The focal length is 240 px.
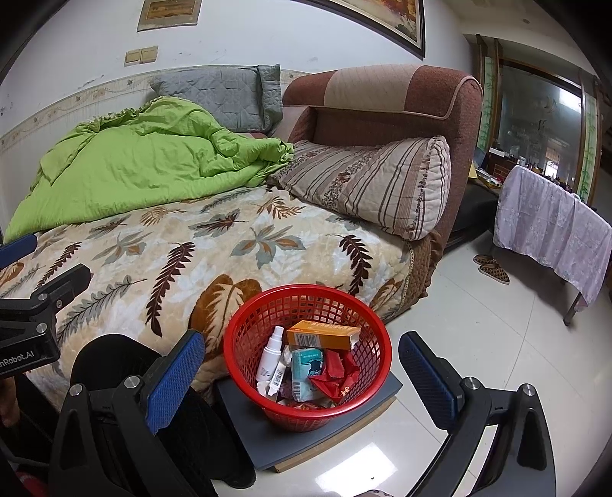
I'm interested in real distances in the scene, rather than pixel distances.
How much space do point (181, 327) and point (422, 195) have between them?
0.543 meters

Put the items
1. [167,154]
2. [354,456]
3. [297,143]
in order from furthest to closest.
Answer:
[297,143] > [167,154] > [354,456]

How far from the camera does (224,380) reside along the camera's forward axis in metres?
0.384

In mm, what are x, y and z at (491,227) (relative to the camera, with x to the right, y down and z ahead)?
(1748, -339, 1629)

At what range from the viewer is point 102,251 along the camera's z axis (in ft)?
1.373

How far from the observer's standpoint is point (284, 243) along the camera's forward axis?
48.5 centimetres

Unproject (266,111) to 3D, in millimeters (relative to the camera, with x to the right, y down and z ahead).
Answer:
(-169, -737, 950)

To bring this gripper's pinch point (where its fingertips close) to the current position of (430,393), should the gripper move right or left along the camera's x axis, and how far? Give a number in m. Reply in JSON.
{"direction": "right", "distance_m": 0.050}

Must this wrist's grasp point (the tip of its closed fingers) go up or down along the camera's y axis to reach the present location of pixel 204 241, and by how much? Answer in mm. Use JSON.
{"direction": "up", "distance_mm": 86}

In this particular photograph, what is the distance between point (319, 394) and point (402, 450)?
47.0cm

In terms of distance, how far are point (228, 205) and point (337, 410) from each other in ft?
2.034

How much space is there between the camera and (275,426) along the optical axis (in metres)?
0.327

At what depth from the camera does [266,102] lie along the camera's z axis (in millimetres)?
915

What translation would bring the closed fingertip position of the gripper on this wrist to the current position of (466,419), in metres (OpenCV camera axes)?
(0.050, 0.012, -0.082)

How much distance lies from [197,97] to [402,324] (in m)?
1.331

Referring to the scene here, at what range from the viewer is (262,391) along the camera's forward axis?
29.6cm

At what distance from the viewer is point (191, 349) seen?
9.6cm

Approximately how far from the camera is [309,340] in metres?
0.330

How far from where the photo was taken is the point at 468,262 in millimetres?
1318

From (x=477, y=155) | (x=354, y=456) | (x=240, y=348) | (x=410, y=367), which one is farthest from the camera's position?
(x=477, y=155)

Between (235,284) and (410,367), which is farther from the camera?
(235,284)

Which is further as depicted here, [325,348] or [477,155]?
[477,155]

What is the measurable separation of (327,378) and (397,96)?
772 mm

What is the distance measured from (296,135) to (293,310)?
914mm

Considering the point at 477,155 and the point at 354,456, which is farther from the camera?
the point at 477,155

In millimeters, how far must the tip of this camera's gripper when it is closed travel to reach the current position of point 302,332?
215

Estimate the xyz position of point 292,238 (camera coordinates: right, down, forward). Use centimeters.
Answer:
(-2.0, -5.5, 50.1)
